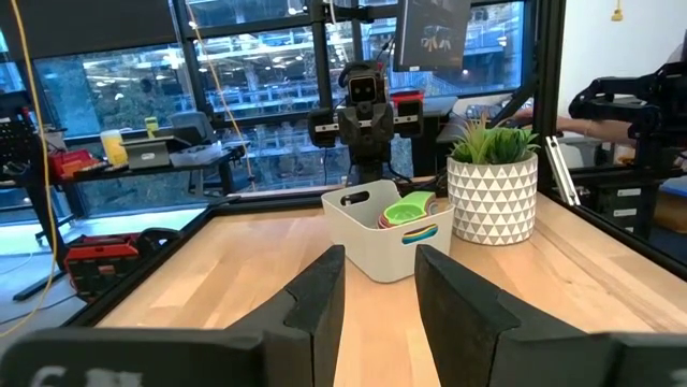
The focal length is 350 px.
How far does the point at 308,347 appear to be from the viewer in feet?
0.18

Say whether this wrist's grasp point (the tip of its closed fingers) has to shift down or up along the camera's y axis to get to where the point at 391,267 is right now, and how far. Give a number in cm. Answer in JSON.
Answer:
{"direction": "down", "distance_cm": 7.1}

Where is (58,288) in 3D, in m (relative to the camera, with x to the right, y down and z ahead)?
(-2.043, 0.647, 2.437)

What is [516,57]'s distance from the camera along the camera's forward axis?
3279 millimetres

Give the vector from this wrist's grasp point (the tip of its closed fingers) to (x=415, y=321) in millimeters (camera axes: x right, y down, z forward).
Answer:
(66, 117, 270)

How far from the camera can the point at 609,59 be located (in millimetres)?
2655

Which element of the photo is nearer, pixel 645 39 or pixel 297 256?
pixel 297 256

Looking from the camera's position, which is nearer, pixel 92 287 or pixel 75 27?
pixel 92 287

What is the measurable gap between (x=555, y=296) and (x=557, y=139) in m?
0.47

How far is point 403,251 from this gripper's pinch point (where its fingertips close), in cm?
34.2

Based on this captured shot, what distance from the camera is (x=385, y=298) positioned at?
430mm

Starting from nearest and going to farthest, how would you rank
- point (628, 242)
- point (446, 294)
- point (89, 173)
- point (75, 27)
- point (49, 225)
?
point (446, 294)
point (628, 242)
point (89, 173)
point (49, 225)
point (75, 27)

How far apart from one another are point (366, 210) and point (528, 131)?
11.15 inches

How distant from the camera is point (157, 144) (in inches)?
73.44

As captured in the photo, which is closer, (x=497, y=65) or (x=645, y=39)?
(x=645, y=39)

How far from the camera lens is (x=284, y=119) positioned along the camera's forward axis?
339.5 cm

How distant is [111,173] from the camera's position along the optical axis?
6.371 feet

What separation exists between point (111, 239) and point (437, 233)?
2.29 metres

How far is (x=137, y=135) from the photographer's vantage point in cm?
206.1

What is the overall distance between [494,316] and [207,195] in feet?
9.71

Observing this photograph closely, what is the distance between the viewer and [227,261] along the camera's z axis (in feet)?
1.86

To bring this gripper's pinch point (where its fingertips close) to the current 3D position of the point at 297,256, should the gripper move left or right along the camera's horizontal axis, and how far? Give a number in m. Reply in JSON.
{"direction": "left", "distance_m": 0.089}

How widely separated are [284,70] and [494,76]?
2.02 m

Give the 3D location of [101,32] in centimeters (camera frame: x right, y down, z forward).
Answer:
(-223.7, -149.9, 313.6)

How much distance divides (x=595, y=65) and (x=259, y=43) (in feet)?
9.36

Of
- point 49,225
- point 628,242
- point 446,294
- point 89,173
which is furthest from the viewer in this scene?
point 49,225

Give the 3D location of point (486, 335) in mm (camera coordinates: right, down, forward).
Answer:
(25, 25, 62)
